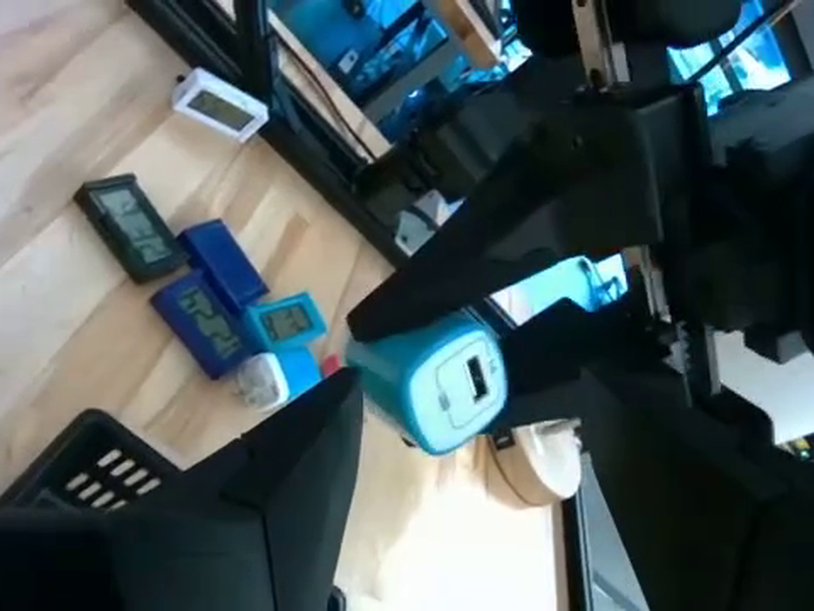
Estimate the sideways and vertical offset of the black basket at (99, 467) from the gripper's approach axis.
left: 15.2 centimeters and down: 9.1 centimeters
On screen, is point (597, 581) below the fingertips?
yes
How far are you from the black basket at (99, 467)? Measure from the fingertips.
20.2 centimeters
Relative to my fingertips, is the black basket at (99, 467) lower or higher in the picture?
lower
